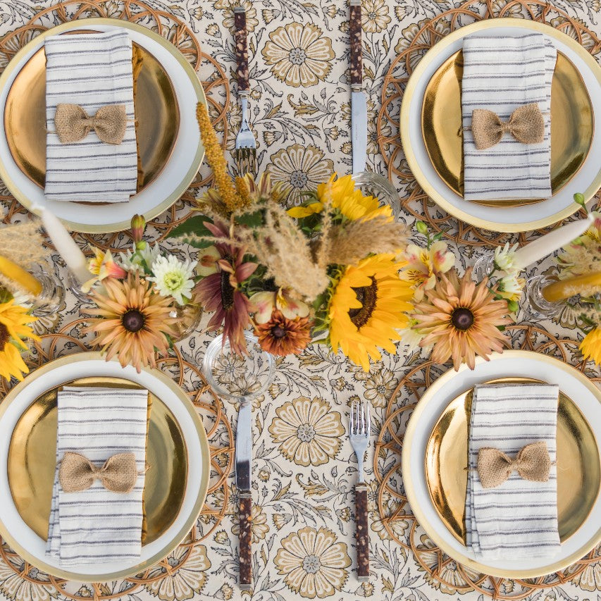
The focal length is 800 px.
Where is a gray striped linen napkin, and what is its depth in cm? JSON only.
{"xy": [98, 506], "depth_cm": 93.1}
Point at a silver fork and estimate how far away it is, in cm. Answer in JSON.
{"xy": [361, 487], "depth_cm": 95.6}
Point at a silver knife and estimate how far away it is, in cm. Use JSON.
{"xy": [244, 491], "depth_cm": 95.3}
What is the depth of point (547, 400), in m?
0.948
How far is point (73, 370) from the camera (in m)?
0.950
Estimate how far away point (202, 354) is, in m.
0.964
